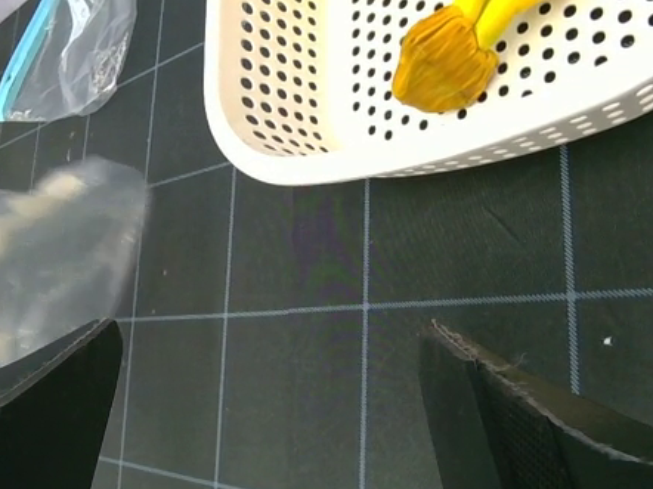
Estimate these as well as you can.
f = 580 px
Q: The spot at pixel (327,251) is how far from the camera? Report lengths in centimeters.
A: That's 33.9 cm.
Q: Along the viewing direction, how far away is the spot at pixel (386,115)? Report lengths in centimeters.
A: The spot at pixel (386,115) sits about 32.9 cm away.
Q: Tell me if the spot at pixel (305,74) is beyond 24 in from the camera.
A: no
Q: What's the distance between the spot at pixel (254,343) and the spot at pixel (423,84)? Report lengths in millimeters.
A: Around 183 mm.
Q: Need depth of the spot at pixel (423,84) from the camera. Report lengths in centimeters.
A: It's 27.0 cm away.
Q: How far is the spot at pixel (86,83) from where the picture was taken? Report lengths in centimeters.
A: The depth is 51.9 cm.
